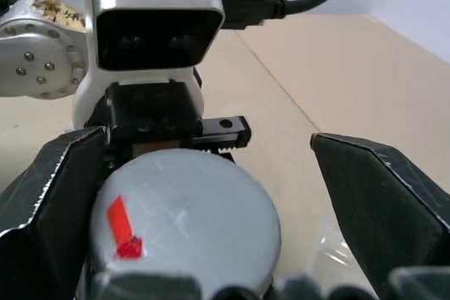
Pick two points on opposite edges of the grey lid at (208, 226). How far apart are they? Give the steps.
True size ≈ 4.6 cm
Edge pixels: (98, 195), (280, 247)
Size in pixels = √((280 - 98)² + (247 - 195)²) = 189 px
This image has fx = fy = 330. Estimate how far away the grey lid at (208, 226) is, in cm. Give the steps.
Depth = focal length · true size / size in pixels = 330 · 4.6 / 189 = 8.0 cm
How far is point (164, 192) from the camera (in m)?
0.085
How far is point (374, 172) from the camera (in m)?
0.073
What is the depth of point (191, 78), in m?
0.146
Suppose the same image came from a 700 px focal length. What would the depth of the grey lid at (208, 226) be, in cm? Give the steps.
Depth = focal length · true size / size in pixels = 700 · 4.6 / 189 = 17.0 cm
